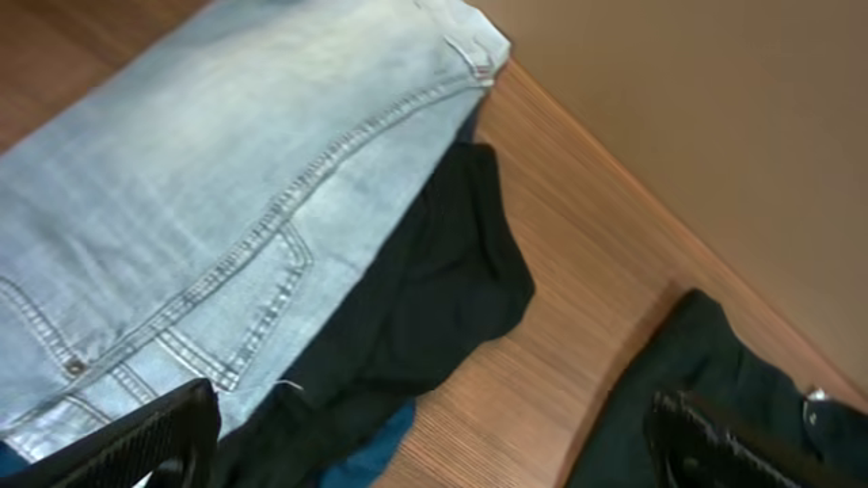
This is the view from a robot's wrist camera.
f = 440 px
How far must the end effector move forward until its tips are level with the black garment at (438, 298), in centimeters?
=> 20.5 centimeters
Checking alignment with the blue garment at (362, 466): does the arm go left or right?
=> left
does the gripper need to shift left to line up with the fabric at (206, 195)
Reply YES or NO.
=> YES
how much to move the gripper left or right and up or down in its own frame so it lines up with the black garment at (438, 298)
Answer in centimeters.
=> 0.3 centimeters to the right, 10.7 centimeters down
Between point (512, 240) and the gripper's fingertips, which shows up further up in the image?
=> point (512, 240)
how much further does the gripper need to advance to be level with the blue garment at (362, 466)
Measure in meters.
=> 0.158 meters
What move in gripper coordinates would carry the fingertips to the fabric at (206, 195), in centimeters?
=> 15.6 centimeters to the left, 3.0 centimeters down, 21.3 centimeters forward
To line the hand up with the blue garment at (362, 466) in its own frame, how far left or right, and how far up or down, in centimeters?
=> 5.5 centimeters to the left, 23.1 centimeters down
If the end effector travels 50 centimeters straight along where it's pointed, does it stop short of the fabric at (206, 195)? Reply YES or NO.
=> NO
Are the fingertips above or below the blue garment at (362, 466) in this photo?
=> above
